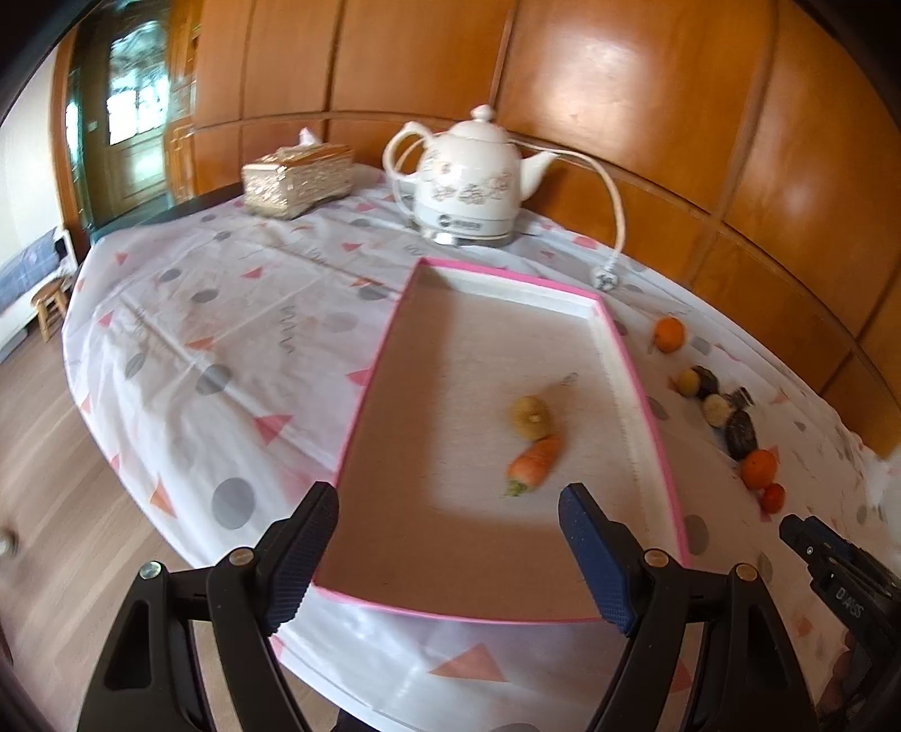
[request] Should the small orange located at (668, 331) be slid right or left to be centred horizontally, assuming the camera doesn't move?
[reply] left
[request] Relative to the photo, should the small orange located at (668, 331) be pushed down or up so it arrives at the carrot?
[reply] down
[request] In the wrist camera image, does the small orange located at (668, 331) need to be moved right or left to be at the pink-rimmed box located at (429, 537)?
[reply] left
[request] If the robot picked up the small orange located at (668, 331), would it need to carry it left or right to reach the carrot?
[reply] left
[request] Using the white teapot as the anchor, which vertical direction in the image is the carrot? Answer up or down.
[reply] down
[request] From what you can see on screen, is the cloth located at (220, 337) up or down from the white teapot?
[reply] down
